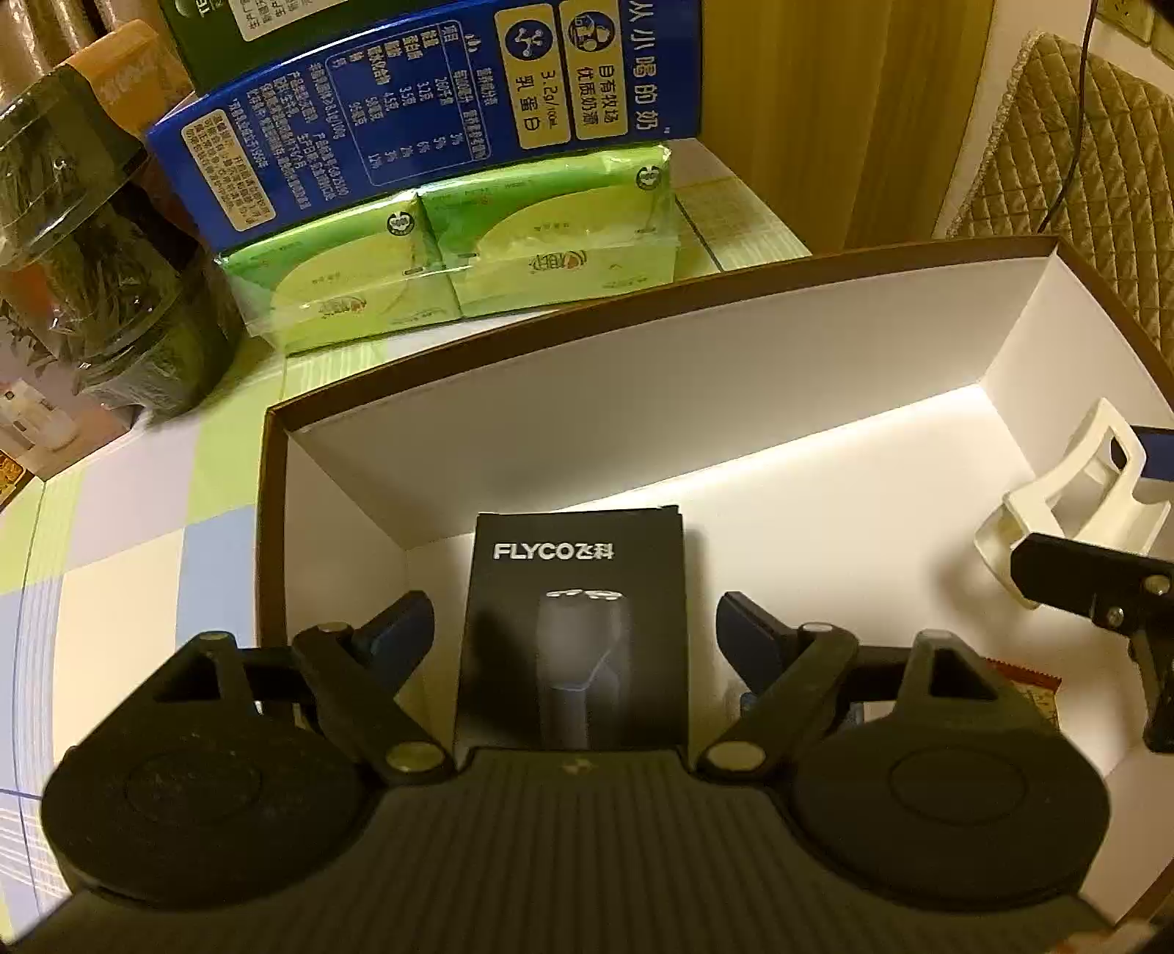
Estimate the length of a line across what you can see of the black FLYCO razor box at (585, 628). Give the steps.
Real size ≈ 7.7 cm
Edges: (464, 632), (685, 626)
Size in pixels = √((685 − 464)² + (632 − 626)²) = 221 px
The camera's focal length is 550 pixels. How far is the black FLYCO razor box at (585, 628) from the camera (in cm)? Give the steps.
Distance from the camera = focal length × real size / size in pixels = 550 × 7.7 / 221 = 19.2 cm
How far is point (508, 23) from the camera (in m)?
0.180
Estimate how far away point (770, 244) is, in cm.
33.9
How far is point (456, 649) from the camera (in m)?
0.225
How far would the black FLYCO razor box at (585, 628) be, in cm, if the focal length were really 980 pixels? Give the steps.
Distance from the camera = focal length × real size / size in pixels = 980 × 7.7 / 221 = 34.1 cm
